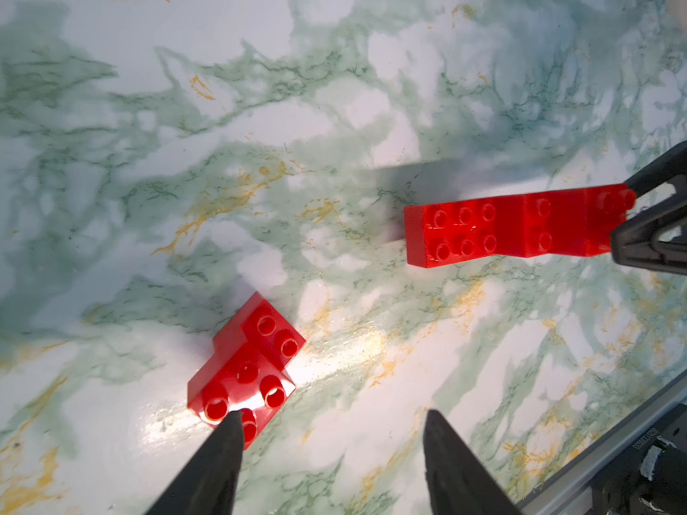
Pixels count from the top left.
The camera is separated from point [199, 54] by 0.144 metres.
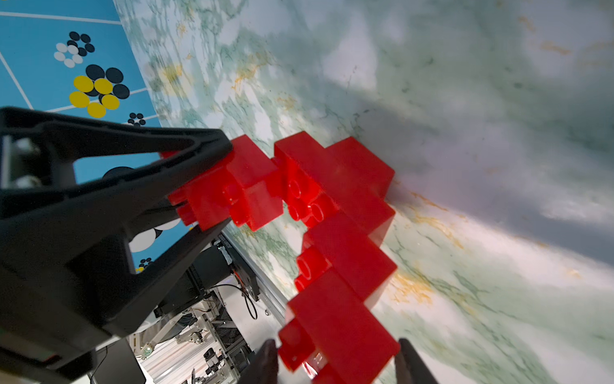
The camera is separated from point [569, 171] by 0.075 metres.
